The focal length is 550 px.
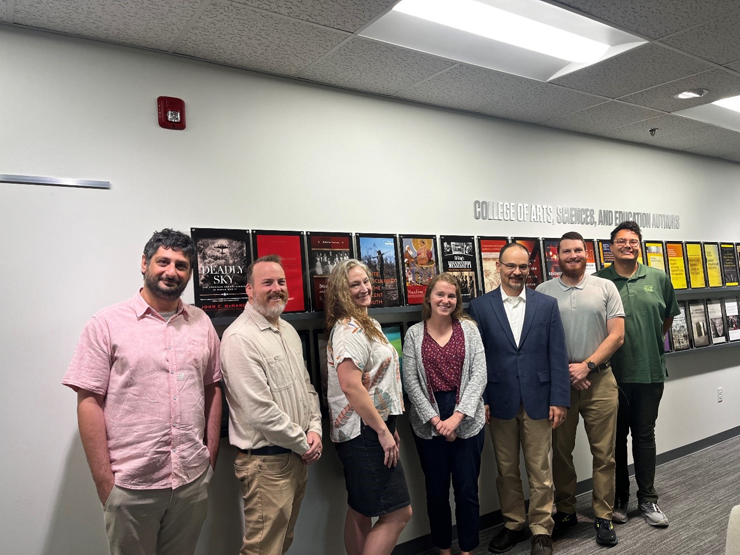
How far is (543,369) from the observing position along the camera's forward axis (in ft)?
9.71

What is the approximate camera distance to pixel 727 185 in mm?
5461

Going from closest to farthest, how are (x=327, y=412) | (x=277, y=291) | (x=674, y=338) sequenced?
(x=277, y=291) → (x=327, y=412) → (x=674, y=338)

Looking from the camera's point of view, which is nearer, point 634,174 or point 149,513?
point 149,513

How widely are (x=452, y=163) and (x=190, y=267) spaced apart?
6.38 feet

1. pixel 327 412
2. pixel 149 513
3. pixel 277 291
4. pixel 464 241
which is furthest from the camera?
pixel 464 241

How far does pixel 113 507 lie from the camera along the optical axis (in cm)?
189

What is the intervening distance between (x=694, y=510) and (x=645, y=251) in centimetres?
199

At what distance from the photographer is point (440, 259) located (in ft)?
11.0

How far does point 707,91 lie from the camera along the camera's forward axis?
3.50 metres

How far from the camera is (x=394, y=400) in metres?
2.56

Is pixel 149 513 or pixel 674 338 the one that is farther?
pixel 674 338

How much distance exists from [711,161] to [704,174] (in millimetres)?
209

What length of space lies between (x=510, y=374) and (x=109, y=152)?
2.21 metres

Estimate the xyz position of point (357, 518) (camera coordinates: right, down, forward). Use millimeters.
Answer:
(-60, 1134, 2609)

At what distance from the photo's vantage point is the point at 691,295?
4.75 metres

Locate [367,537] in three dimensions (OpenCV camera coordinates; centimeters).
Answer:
(-1, 119, 253)

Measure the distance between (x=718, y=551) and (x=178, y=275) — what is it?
3.03 meters

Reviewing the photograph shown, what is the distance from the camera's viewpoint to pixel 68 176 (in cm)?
229

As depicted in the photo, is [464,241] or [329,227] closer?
[329,227]

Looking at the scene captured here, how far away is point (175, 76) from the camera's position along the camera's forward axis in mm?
2541

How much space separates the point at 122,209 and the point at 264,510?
1390 millimetres

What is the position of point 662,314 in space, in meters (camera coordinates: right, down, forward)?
(1.91, 0.24, 3.62)
